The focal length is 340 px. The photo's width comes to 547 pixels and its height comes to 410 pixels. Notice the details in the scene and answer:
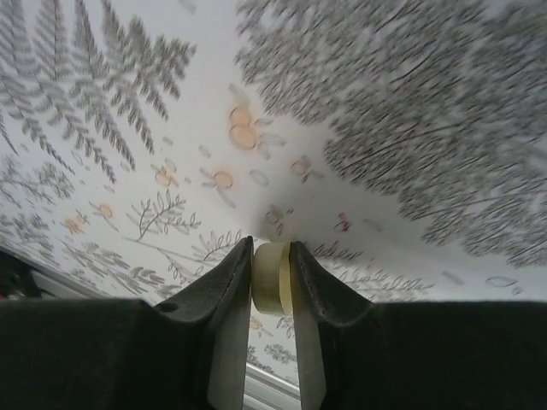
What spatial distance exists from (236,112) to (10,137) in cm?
14.9

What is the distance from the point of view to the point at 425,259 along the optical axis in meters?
0.128

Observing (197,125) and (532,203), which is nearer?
(532,203)

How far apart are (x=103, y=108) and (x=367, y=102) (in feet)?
0.375

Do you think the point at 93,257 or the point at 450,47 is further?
the point at 93,257

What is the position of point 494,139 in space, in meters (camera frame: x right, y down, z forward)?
(0.064, -0.019, 0.097)

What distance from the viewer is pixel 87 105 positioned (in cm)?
15.1

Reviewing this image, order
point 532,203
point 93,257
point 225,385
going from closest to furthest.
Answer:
point 225,385 → point 532,203 → point 93,257

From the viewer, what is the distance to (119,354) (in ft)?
0.110

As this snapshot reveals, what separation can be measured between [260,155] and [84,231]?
0.480 ft

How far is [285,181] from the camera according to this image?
13.3 centimetres

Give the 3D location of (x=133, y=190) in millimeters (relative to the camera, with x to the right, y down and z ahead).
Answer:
(-73, -7, 172)

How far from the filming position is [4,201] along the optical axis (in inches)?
9.14

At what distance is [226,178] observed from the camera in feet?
0.470

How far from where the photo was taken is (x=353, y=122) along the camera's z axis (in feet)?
0.360

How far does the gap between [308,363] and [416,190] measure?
0.219 feet

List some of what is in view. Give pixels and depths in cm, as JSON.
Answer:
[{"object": "table", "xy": [385, 128], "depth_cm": 10.7}, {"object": "pale cap", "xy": [272, 286], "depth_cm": 13.4}]

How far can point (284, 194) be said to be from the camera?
0.447 feet
